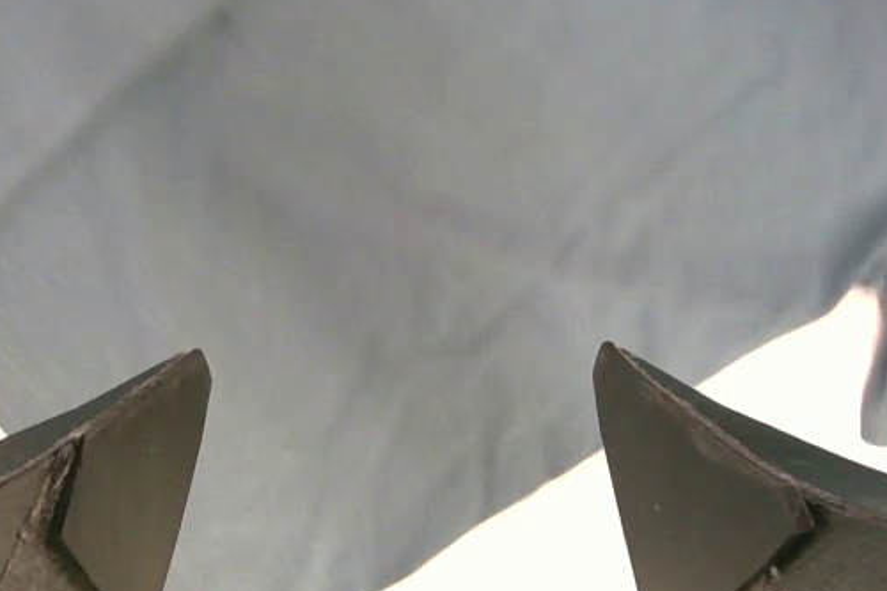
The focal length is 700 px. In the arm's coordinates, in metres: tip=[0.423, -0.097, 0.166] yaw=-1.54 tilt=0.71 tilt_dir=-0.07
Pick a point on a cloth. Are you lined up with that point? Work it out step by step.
Cloth: pixel (391, 128)
Going straight down, the gripper lands at: (370, 257)
Offset right in the picture ≈ 0.009 m
Offset up in the picture ≈ 0.055 m
Picture right, in the arm's axes = (cos(yaw), sin(yaw)) = (cos(-1.54), sin(-1.54)) = (0.031, -1.000)
Picture up, in the arm's axes = (-sin(yaw), cos(yaw)) = (1.000, 0.031)
Move = offset right * picture right + offset up * picture up = 0.009 * (0.031, -1.000) + 0.055 * (1.000, 0.031) = (0.055, -0.007) m
New position = tip + move = (0.423, -0.097) + (0.055, -0.007) = (0.478, -0.104) m
Length of the move = sqrt(0.055^2 + (-0.007)^2) = 0.055 m
Lined up (within 0.02 m)? 0.055 >= 0.02, so no
